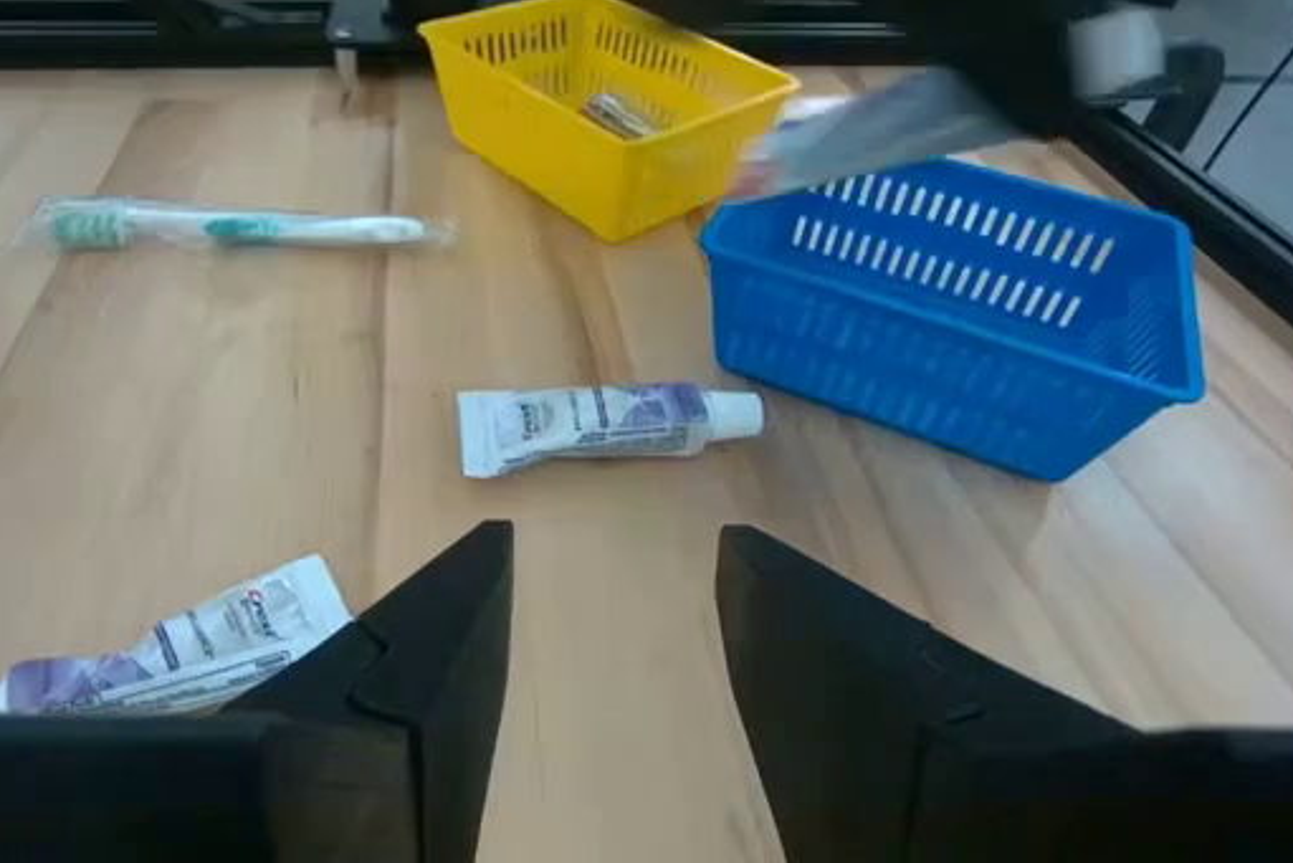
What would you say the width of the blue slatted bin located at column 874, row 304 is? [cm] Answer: about 15 cm
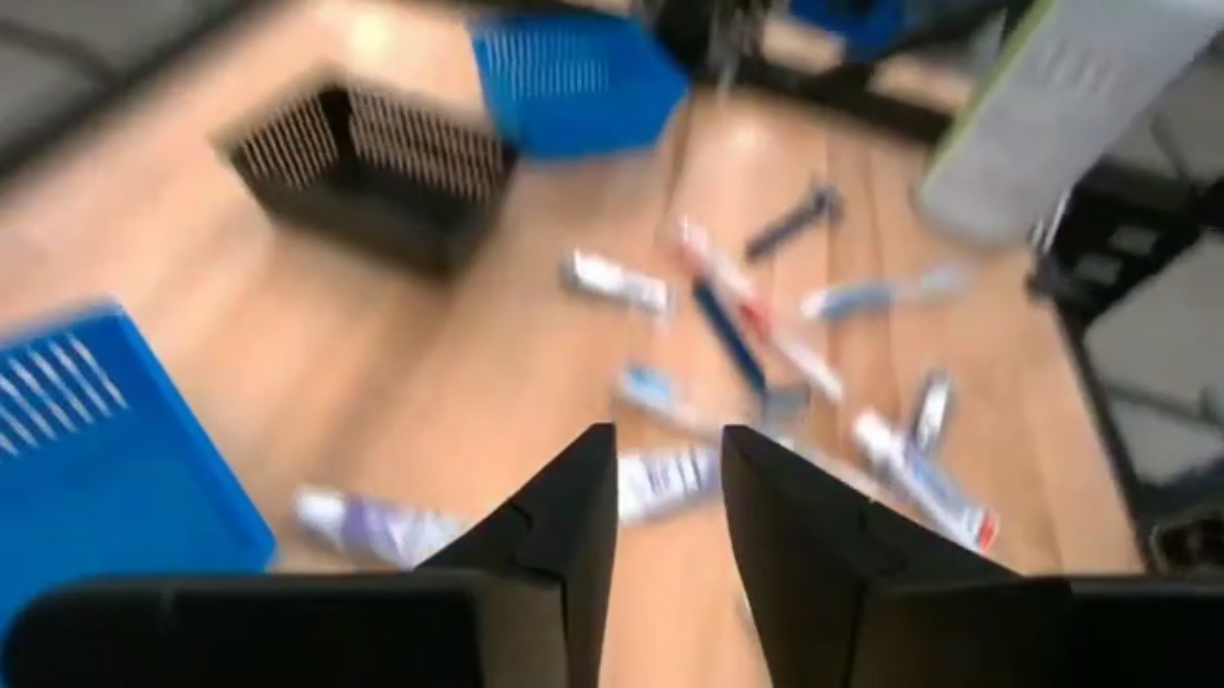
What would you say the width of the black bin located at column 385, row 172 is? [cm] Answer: about 15 cm
